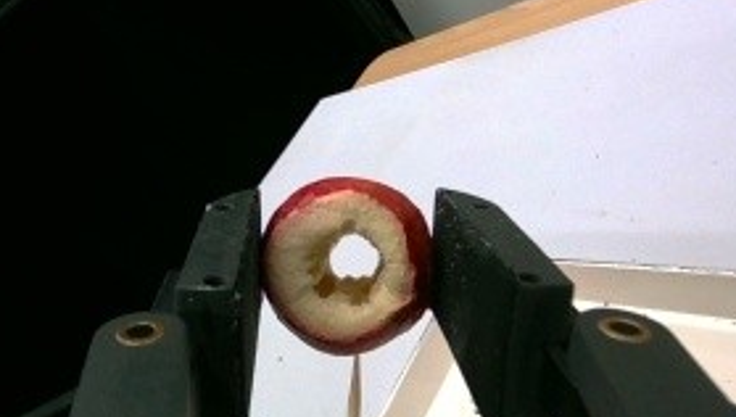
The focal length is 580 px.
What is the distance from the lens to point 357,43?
1.53 m

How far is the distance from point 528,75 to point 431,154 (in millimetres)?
83

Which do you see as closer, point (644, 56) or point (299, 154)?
point (644, 56)

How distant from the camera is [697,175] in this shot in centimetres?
26.1

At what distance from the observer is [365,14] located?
1.49 m

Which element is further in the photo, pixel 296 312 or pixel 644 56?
pixel 644 56

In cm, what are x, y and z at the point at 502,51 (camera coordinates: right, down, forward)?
(10.1, -12.0, 45.0)

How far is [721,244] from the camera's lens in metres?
0.23

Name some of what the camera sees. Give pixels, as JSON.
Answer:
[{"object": "red cored fruit slice", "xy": [349, 265]}]

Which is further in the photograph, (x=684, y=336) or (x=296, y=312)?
(x=684, y=336)

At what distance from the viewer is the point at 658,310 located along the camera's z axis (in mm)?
226

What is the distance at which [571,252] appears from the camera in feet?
0.90

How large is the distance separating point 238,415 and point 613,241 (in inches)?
9.15

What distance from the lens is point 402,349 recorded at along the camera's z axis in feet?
0.98

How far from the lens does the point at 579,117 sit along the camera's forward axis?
338 millimetres

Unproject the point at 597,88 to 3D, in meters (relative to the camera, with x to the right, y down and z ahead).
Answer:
(0.130, -0.069, 0.344)

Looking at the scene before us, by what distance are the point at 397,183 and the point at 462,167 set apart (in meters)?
0.06

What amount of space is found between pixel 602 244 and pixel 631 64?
0.13 m
